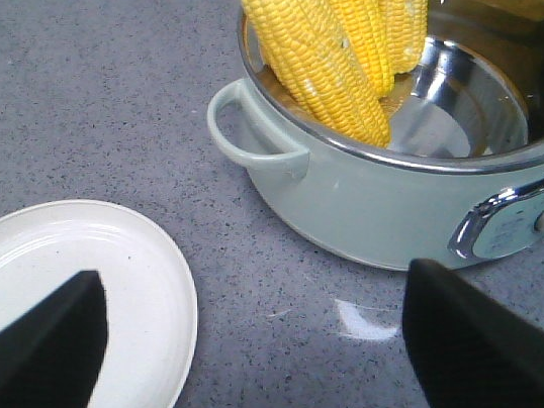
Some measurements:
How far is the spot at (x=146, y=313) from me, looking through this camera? 13.8 in
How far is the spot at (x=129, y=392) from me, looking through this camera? 12.7 in
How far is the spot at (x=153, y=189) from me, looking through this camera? 16.3 in
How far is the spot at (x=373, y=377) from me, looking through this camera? 13.2 in
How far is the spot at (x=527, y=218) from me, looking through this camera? 11.4 in
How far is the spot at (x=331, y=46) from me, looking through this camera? 11.3 in
